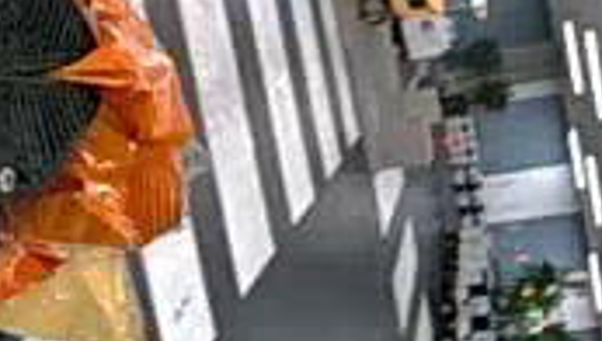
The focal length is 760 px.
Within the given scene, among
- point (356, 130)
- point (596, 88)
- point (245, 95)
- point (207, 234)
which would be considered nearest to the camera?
point (207, 234)

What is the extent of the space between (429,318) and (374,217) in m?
2.897

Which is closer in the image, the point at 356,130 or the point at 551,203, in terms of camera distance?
the point at 356,130

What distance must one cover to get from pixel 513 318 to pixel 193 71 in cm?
832.7

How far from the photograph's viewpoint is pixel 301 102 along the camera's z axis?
462.3 centimetres

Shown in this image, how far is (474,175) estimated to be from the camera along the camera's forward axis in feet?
44.242

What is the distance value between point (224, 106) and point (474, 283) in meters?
7.952

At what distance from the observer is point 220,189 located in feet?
10.408

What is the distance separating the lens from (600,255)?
12.040 meters

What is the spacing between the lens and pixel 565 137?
12.936 metres

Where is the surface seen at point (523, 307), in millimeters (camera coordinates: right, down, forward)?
(3013, 1833, 10341)

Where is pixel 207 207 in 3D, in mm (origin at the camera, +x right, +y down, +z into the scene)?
(-359, 134, 2988)

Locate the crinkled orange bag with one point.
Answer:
(116, 165)

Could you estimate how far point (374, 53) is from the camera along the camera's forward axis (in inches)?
284.38

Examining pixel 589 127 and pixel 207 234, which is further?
pixel 589 127

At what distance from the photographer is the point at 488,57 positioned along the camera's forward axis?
13065 mm

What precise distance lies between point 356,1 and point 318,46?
1.672m

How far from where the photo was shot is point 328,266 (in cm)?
471.7
